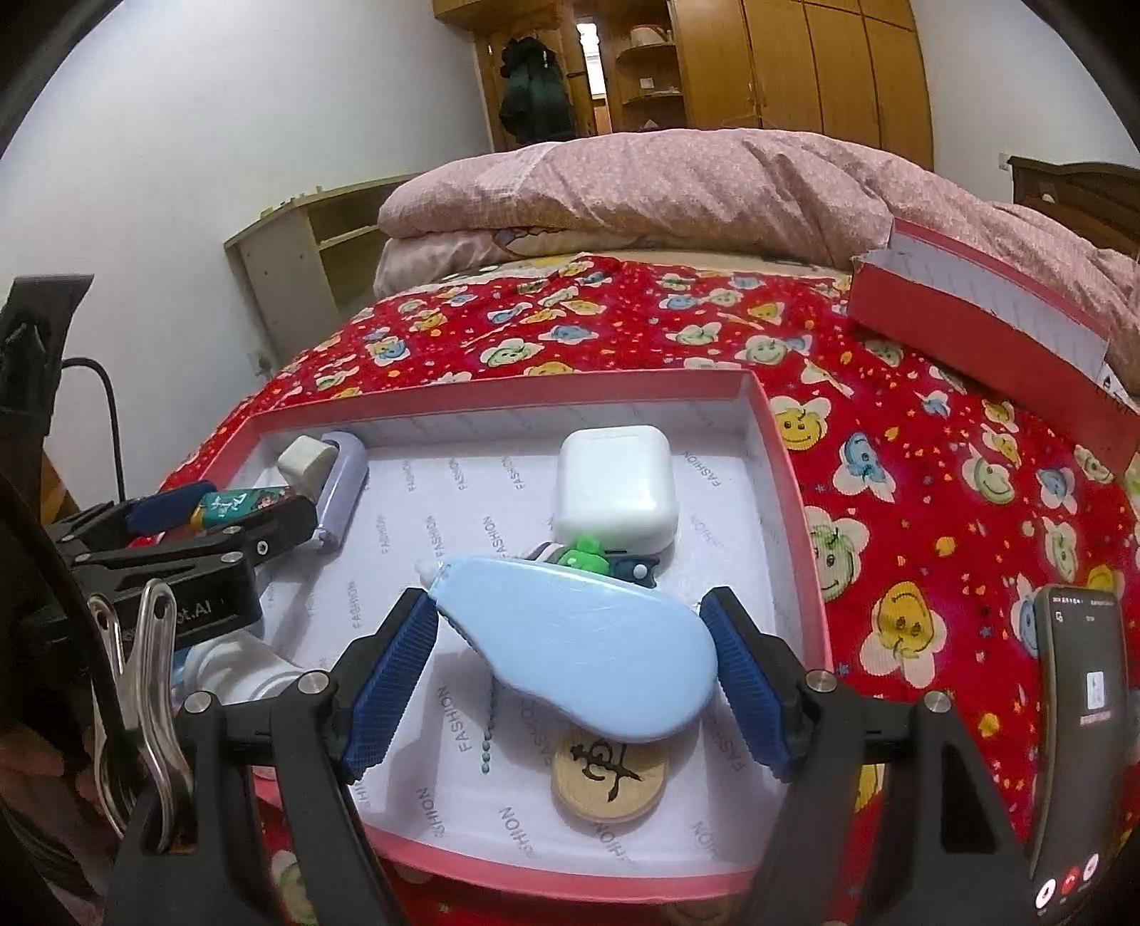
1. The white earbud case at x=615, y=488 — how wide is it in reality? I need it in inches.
1.6 in
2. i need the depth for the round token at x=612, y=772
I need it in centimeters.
9.3 cm
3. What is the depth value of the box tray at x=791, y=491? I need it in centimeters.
12.4 cm
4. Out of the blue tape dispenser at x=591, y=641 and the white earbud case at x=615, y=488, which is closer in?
The blue tape dispenser
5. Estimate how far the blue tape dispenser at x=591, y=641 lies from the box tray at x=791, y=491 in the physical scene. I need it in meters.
0.077 m
